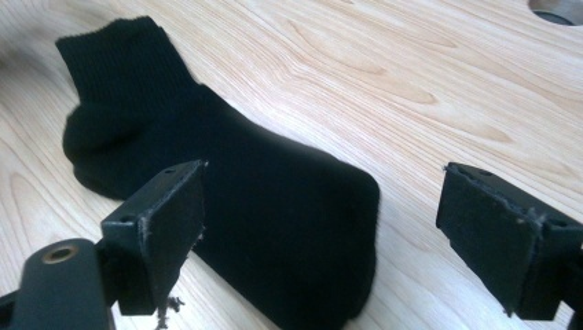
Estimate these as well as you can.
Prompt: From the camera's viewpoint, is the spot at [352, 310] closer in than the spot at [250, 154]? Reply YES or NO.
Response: YES.

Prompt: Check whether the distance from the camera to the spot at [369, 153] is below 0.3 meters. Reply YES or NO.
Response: YES.

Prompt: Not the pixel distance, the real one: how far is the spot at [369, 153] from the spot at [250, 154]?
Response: Roughly 0.071 meters.

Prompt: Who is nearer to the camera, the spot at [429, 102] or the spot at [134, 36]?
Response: The spot at [429, 102].

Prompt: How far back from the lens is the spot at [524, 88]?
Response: Roughly 0.203 meters.

